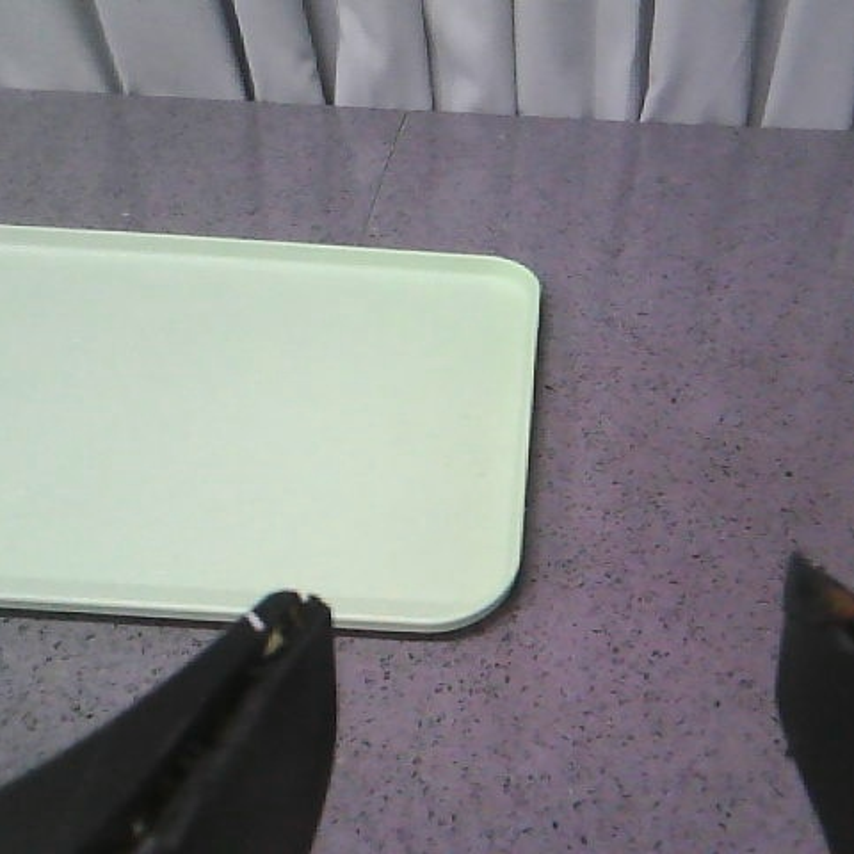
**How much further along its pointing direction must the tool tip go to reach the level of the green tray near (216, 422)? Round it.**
Ignoring sideways offset, the green tray near (216, 422) is ahead of the fingertips along the gripper's axis by 29 cm.

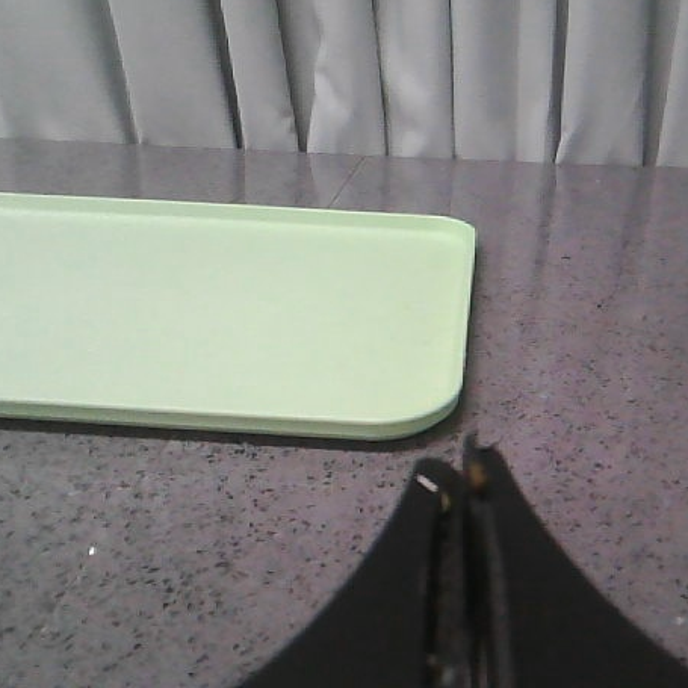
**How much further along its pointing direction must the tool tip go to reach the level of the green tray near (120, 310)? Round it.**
Ignoring sideways offset, the green tray near (120, 310) is ahead of the fingertips along the gripper's axis by 26 cm.

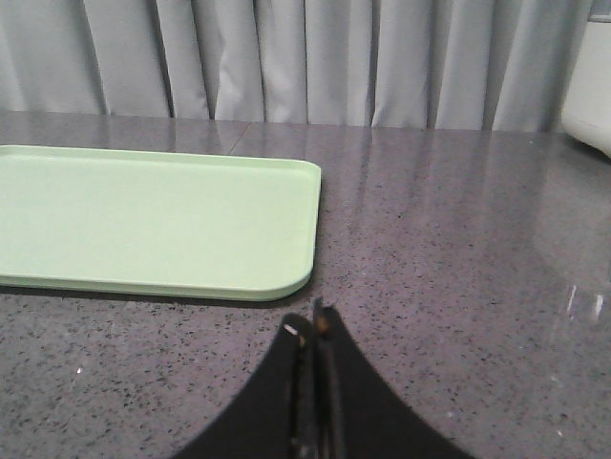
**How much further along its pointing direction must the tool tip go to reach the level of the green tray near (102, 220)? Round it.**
Ignoring sideways offset, the green tray near (102, 220) is ahead of the fingertips along the gripper's axis by 26 cm.

